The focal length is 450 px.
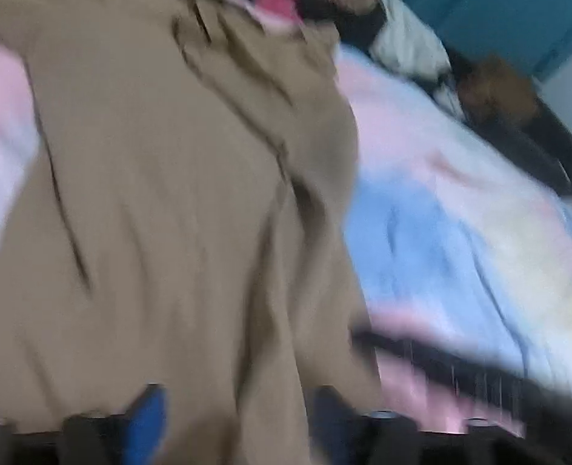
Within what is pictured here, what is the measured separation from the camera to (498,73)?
5.263 ft

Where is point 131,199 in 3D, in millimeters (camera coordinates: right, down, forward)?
(-105, -24, 300)

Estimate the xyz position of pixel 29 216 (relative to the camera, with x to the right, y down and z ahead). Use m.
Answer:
(-0.150, -0.013, 0.238)

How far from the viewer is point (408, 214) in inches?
20.77

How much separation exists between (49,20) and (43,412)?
34.8 cm

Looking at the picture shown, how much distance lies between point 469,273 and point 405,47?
0.95 metres

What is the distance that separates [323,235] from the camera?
37.5 centimetres

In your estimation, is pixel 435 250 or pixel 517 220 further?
pixel 517 220

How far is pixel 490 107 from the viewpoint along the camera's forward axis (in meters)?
1.69

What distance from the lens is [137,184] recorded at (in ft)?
1.02

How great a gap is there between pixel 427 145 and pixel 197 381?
19.92 inches

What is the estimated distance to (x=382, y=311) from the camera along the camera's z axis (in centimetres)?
39.2

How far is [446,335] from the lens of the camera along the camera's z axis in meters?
0.43

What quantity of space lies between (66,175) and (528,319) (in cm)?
60.2

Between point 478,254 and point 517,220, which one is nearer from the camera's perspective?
point 478,254

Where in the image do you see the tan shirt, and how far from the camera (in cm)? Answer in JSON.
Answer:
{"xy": [176, 229], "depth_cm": 30.8}

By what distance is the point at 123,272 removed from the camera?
0.26 metres

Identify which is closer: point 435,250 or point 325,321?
point 325,321
